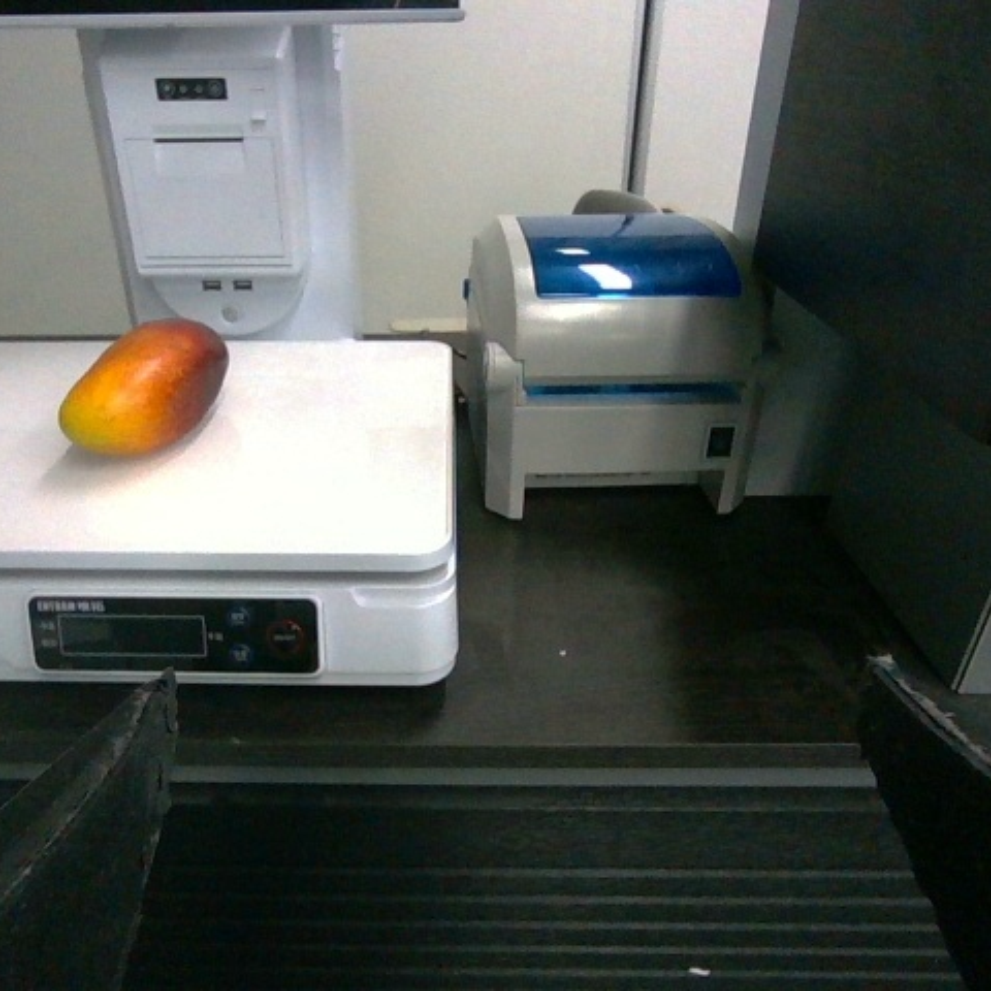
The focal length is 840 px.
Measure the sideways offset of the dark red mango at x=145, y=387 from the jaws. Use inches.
Best guess: 6.3in left.
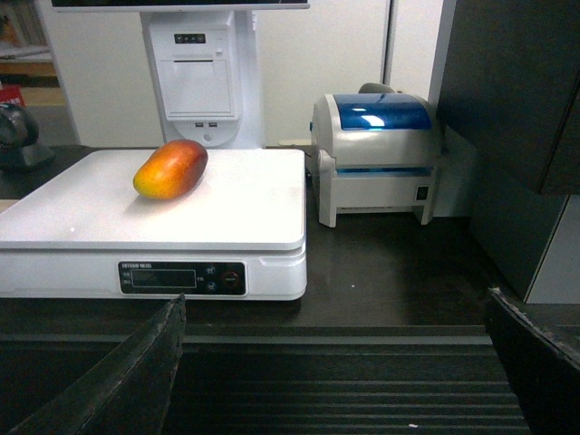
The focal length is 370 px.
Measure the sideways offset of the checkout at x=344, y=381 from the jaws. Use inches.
Best guess: 1.6in right.
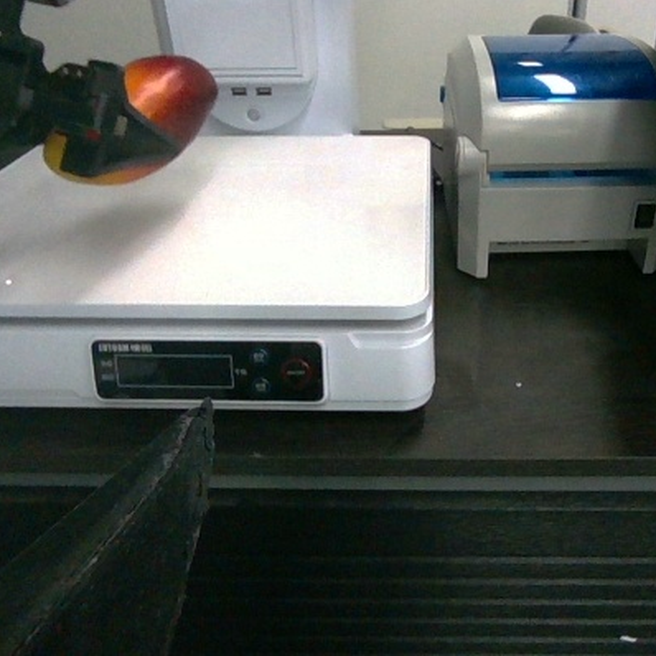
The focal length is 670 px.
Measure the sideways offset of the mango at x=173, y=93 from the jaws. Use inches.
Best guess: 6.3in left.
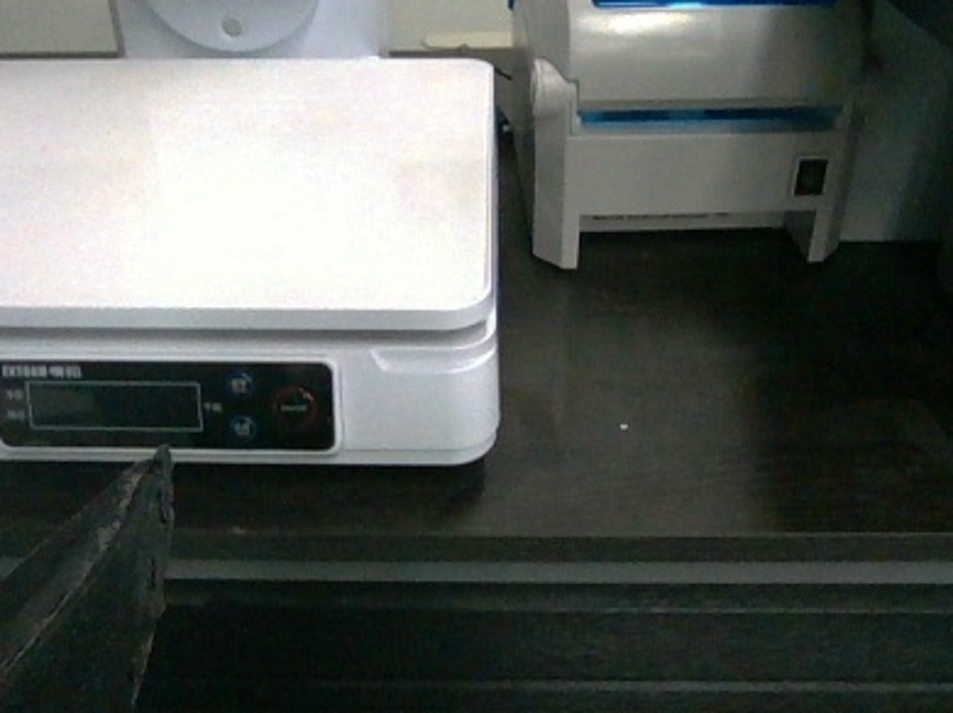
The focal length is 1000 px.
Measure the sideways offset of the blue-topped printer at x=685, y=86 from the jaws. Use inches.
Best guess: 3.5in right.
